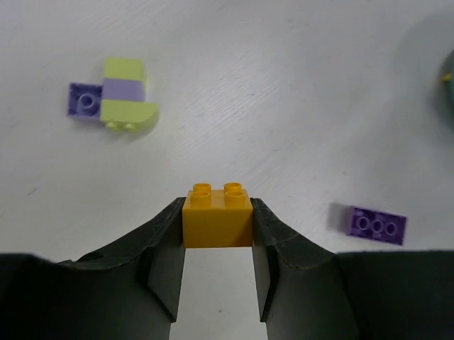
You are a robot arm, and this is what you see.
Operator: A mislabeled point sits on the pale green lego at 117,67 although it was supposed to mark the purple lego at 371,224. Is the mistake an offset to the right or left?
Robot: left
Operator: If a fog effect that thickens with distance were added to this image, which of the pale green lego at 117,67 or the yellow lego at 216,215 would look more washed out?
Robot: the pale green lego
Operator: Suppose each object is pasted where the other one was. Is the pale green lego at 117,67 now to the left or right of the purple lego at 371,224?
Robot: right
Operator: If the two were slid sideways, each keeping its distance from the camera, until they overlapped in the picture, which of the yellow lego at 216,215 or the purple lego at 371,224 would be on top?
Robot: the yellow lego
